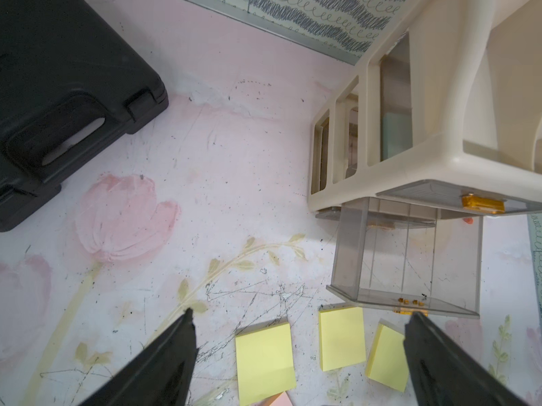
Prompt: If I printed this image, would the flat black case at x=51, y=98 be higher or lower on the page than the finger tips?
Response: higher

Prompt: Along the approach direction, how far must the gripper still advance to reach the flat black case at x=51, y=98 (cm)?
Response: 19 cm

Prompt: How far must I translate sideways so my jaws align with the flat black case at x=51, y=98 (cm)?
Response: 26 cm to the left

